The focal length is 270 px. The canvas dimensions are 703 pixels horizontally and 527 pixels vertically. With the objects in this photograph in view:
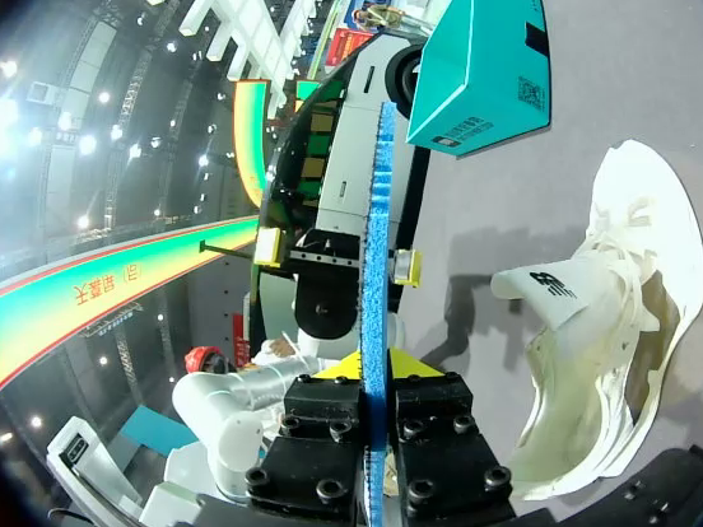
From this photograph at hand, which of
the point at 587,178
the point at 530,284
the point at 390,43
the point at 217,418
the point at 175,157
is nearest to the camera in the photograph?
the point at 530,284

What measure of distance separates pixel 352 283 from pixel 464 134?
0.36m

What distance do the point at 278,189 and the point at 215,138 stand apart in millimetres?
3661

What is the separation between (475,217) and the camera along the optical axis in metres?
0.49

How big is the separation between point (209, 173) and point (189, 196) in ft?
2.17

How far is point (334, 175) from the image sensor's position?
97.99 inches

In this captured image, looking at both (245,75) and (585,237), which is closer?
(585,237)

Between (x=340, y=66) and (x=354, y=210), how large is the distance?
1549mm

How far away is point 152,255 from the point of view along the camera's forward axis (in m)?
4.67

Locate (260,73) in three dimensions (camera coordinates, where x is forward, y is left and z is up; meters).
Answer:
(4.970, 2.285, 4.426)

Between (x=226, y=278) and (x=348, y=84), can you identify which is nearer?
(x=348, y=84)

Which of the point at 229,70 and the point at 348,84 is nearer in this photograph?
the point at 348,84

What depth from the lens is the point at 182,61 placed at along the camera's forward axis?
12.970 ft

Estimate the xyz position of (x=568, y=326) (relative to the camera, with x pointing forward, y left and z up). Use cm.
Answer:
(8.2, -8.7, -2.7)

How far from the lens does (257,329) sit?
2907 millimetres

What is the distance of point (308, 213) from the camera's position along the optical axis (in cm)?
264.3

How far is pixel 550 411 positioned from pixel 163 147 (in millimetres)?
6683

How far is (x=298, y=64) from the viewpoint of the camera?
4948 mm

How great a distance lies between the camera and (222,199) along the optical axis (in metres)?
5.08

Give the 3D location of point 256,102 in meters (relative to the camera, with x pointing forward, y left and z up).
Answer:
(4.583, 2.025, 3.239)

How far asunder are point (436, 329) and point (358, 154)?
2193 mm

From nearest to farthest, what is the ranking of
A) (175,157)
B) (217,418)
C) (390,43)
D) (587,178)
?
1. (587,178)
2. (217,418)
3. (390,43)
4. (175,157)

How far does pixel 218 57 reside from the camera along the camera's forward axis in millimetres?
4385
